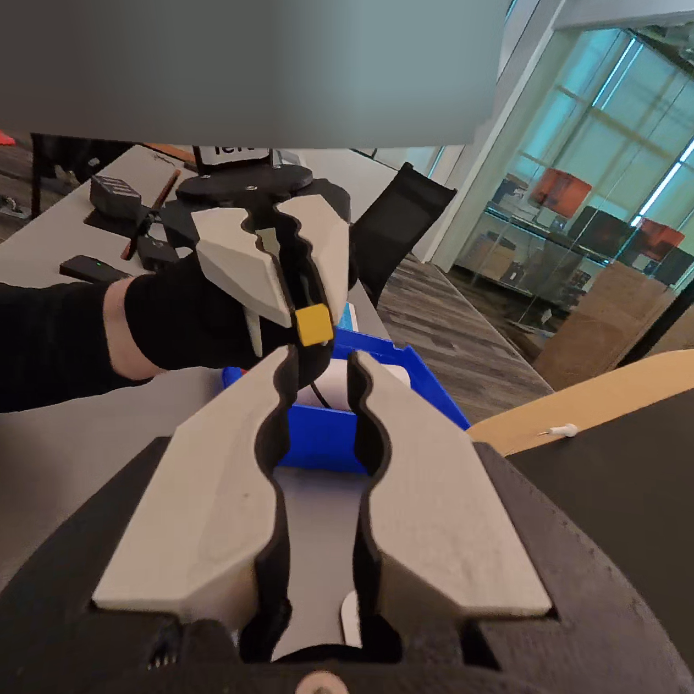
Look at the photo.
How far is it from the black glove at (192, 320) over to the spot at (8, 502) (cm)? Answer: 24.0 cm
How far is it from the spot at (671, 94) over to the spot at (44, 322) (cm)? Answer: 635.7 cm
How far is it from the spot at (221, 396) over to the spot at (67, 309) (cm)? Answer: 28.1 cm
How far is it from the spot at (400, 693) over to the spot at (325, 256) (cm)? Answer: 14.2 cm
